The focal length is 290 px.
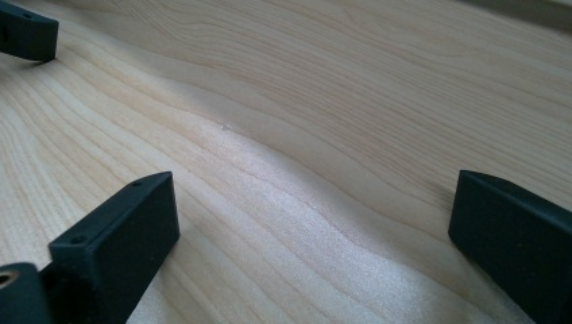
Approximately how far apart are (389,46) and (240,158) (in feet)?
0.441

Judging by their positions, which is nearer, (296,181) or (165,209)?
(165,209)

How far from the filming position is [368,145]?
0.143 metres

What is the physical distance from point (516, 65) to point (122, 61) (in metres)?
0.250

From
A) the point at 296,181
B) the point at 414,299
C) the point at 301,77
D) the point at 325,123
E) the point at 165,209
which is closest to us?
the point at 165,209

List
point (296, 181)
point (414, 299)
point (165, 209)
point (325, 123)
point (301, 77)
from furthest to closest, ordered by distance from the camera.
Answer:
point (301, 77), point (325, 123), point (296, 181), point (414, 299), point (165, 209)

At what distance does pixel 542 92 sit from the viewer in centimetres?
17.1

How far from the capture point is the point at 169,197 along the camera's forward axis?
0.274 feet

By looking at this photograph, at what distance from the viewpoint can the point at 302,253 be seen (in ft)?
0.360

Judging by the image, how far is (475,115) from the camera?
15.8 cm

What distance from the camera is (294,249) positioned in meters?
0.111

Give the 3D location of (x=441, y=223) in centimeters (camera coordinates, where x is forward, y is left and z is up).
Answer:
(11.8, -6.4, -2.5)

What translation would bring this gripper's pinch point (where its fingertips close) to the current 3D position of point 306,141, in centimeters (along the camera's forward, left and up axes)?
(3.1, -0.2, 1.9)

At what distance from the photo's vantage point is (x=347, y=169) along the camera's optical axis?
134 mm

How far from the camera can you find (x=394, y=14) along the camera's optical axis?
0.745 feet

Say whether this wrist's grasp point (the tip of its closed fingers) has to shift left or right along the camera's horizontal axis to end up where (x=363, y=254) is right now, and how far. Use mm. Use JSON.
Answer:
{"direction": "right", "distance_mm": 21}

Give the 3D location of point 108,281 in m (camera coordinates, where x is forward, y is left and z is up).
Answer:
(0.058, 0.035, -0.024)

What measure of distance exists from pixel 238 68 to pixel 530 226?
159mm

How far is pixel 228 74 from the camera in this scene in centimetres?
17.6

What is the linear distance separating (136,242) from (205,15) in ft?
0.661

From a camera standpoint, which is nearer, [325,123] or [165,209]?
[165,209]

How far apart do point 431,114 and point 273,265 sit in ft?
0.383

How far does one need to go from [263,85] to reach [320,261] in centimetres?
10.5

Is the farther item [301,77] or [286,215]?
[301,77]

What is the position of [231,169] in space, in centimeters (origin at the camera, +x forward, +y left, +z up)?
(13.3, 2.4, -0.3)

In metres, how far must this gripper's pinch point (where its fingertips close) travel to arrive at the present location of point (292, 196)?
0.015

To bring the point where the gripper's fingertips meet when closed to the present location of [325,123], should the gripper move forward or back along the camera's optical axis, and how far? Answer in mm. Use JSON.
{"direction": "forward", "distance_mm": 39}
